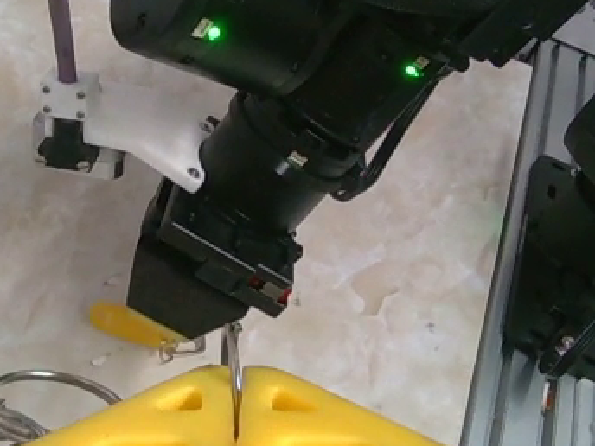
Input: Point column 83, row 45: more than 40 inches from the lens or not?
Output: no
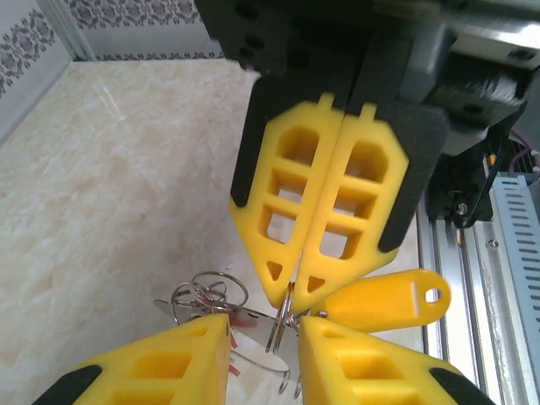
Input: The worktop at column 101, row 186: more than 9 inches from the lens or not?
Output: yes
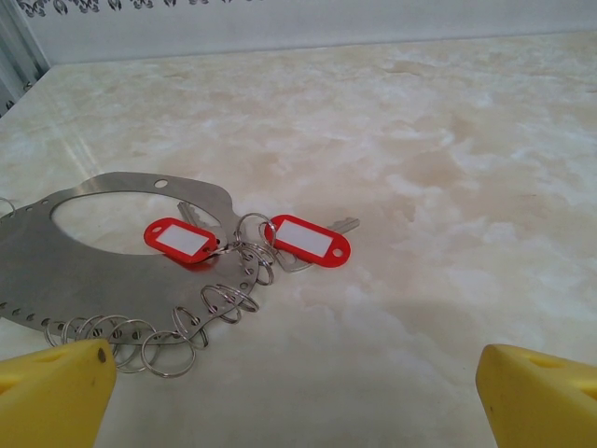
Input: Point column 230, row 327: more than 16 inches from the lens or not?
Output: no
